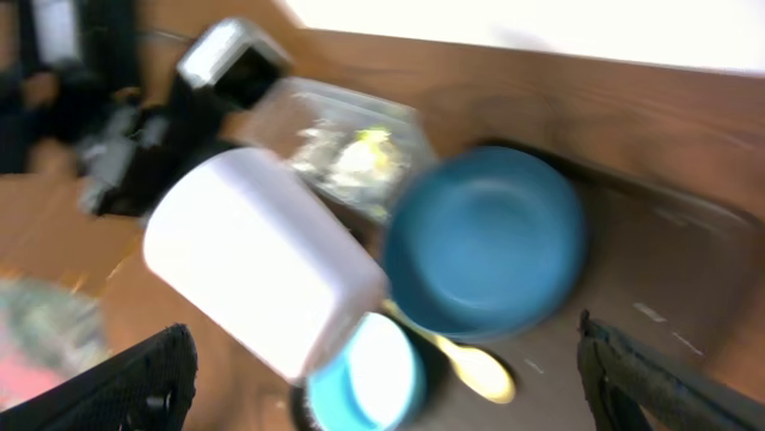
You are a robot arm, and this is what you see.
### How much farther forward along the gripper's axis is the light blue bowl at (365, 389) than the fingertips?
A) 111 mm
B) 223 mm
B) 223 mm

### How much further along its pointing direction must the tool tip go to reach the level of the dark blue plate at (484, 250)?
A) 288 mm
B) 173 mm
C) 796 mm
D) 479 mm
A) 288 mm

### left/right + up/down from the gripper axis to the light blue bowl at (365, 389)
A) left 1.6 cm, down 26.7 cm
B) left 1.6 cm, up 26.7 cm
A) left 1.6 cm, down 26.7 cm

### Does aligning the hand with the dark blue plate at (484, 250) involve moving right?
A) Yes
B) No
A) Yes

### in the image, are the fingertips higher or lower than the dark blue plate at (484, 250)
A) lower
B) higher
A) lower

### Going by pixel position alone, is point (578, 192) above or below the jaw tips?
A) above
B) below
A) above

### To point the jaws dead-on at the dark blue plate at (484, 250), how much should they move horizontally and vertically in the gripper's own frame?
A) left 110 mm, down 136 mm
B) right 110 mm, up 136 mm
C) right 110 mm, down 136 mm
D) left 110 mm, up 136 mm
C) right 110 mm, down 136 mm

